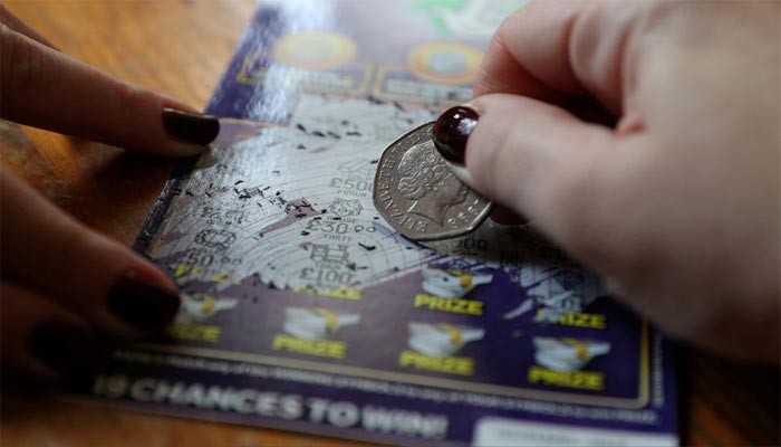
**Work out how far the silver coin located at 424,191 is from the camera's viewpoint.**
25.2 cm

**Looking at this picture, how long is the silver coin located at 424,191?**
2.5 cm

